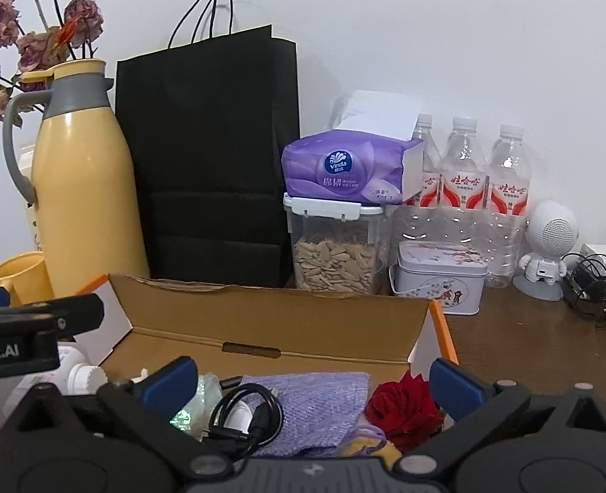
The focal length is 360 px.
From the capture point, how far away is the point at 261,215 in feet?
1.410

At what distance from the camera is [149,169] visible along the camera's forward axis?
0.459 metres

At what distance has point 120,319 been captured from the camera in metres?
0.347

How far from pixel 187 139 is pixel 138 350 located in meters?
0.265

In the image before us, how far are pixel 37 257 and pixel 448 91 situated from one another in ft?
2.034

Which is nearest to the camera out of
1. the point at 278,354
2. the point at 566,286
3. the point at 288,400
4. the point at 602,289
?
the point at 288,400

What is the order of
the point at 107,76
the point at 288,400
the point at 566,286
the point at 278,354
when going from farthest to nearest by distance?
the point at 107,76
the point at 566,286
the point at 278,354
the point at 288,400

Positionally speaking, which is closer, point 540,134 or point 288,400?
point 288,400

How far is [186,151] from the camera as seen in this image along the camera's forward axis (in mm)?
436

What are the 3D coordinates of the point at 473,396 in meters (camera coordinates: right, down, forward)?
(0.051, 0.044, 0.092)

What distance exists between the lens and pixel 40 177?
12.39 inches

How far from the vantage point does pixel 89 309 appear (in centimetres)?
15.3

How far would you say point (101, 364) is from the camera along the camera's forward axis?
1.004ft

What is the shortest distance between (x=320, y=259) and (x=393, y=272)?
95mm

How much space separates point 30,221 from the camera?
0.442m

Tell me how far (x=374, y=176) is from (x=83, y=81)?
346 millimetres

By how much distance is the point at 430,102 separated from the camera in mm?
443

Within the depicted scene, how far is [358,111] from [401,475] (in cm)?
41.7

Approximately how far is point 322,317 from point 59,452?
268 mm

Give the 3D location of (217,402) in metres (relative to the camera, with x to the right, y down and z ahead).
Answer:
(-0.055, 0.097, 0.205)

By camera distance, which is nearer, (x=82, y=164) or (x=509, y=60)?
(x=82, y=164)

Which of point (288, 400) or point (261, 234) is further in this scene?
point (261, 234)

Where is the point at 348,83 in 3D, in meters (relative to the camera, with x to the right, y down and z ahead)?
(0.061, -0.229, 0.462)
